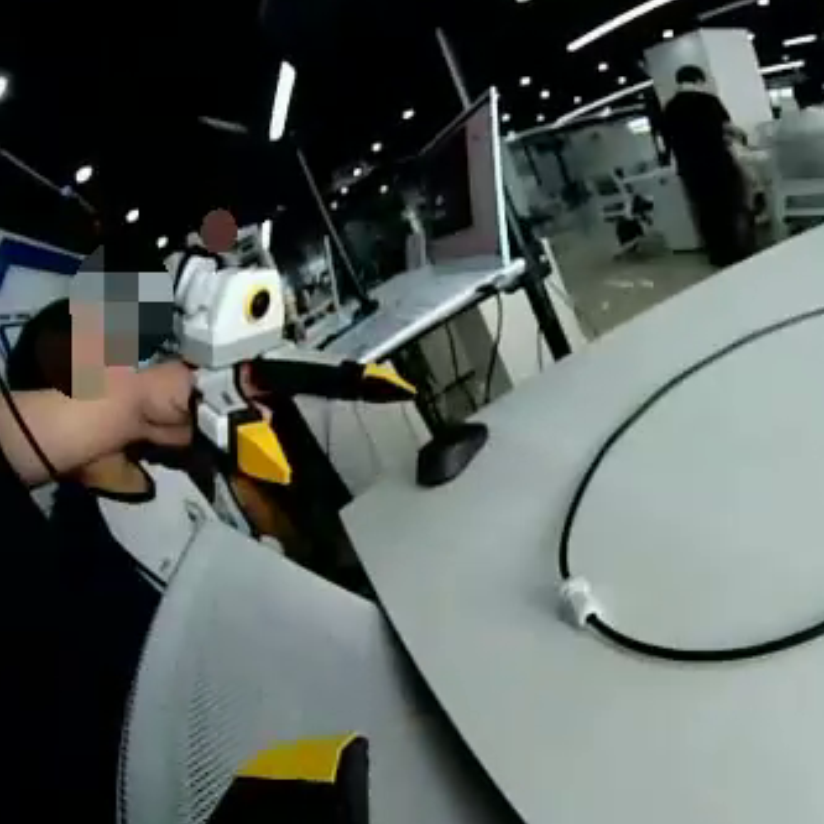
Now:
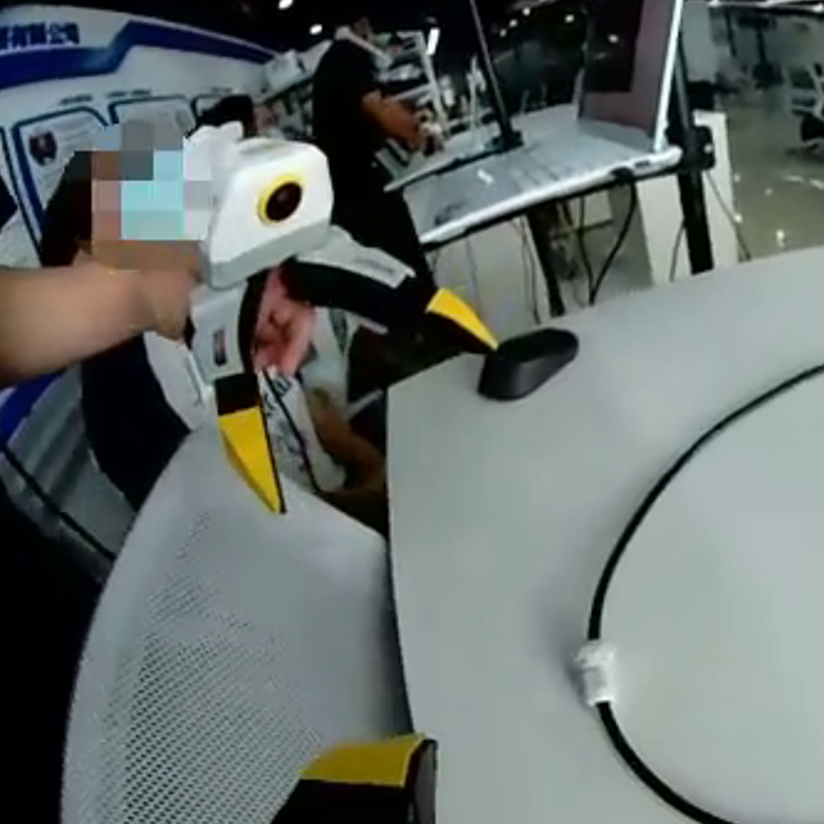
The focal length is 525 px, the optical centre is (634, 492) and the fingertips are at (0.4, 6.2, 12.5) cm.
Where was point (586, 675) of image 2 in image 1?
[571, 601]
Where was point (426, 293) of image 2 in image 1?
[360, 367]
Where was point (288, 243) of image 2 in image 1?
[260, 340]
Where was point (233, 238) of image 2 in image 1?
[228, 329]
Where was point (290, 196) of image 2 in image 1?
[263, 301]
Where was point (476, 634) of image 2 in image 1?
[473, 621]
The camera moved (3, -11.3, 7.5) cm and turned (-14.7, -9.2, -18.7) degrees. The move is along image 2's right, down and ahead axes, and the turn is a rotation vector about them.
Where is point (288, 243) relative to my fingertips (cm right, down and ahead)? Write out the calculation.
Same point in image 1: (260, 340)
Lens distortion: large, but it has little effect on this depth
With the camera's turn undone = (260, 340) rotated by (14.7, 9.2, 18.7) degrees = (423, 93)
Disparity in y = 93 - 243 = -150 px
Pixels from centre = 93 - 492 = -399 px
Depth = (focal length * move down - pixels from centre * move ahead) / disparity = (525 * (-11.3) - (-399) * 7.5) / (-150) = (-5932.5 - (-2992.5)) / (-150) = -2940 / (-150) = 19.6 cm
Right of the camera: about -17.1 cm
Down from the camera: about -12.3 cm
From the fingertips = (right, down, depth) - fingertips = (-17.1, -12.3, 19.6) - (0.4, 6.2, 12.5) = (-17.5, -18.5, 7.1) cm
Between the fingers? no
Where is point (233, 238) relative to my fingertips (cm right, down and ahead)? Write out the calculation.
Same point in image 1: (228, 329)
Lens distortion: too large to triangulate
Depth: about 16.5 cm
Right of the camera: about -18.3 cm
Down from the camera: about -11.6 cm
From the fingertips = (right, down, depth) - fingertips = (-18.3, -11.6, 16.5) - (0.4, 6.2, 12.5) = (-18.7, -17.8, 4.0) cm
Between the fingers? no
